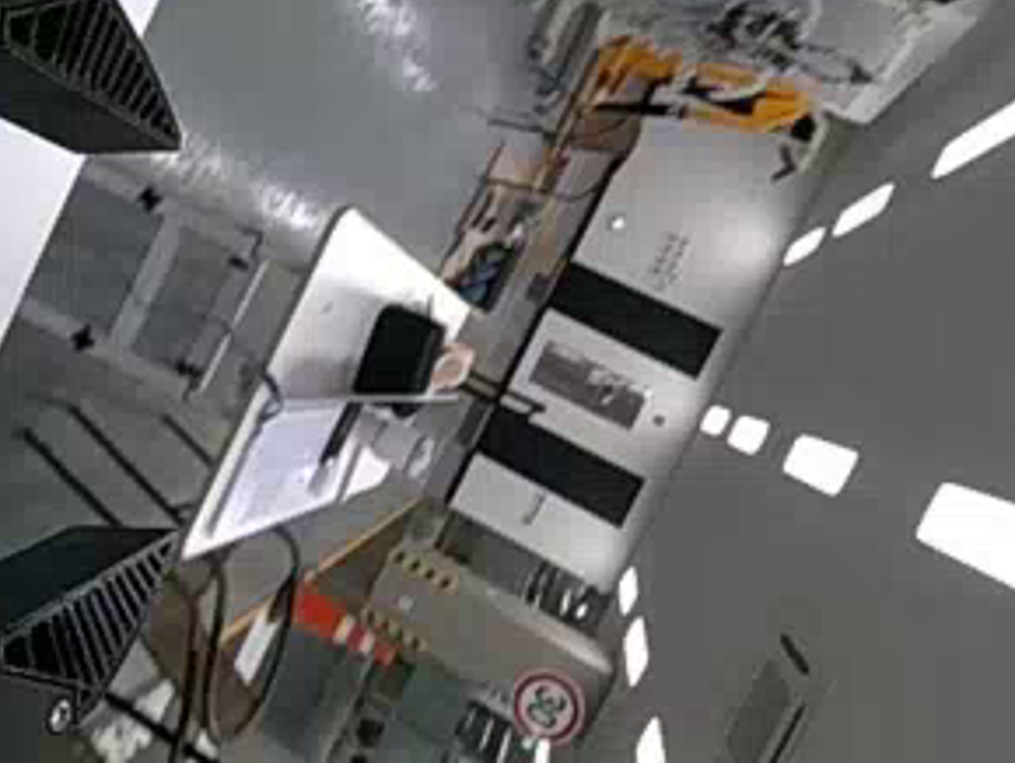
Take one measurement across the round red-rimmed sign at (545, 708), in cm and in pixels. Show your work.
Real span ≈ 40.5 cm
Edges: (516, 708), (582, 708)
Span in the image = 582 − 516 = 66 px
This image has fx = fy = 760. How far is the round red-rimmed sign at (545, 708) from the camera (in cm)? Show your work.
Distance = focal length × real span / span in the image = 760 × 40.5 / 66 = 466.4 cm
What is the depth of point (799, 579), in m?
4.40
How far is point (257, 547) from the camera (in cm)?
403.2
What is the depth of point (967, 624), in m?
2.77
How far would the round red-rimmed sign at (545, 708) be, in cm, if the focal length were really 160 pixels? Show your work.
Distance = focal length × real span / span in the image = 160 × 40.5 / 66 = 98.2 cm
